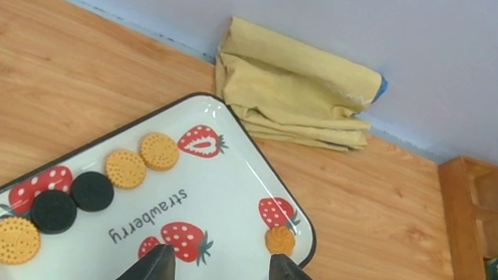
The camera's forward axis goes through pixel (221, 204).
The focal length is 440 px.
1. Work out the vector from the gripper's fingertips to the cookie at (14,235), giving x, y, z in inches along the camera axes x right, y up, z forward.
(-8.0, -0.5, 10.9)
